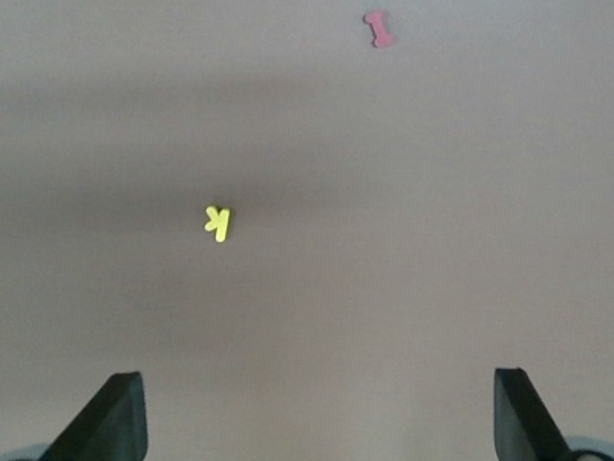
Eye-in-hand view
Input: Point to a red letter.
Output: x=380, y=29
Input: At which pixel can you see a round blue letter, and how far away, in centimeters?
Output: No round blue letter in view.
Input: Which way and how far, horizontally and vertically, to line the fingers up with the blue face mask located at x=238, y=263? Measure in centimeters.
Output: Not found.
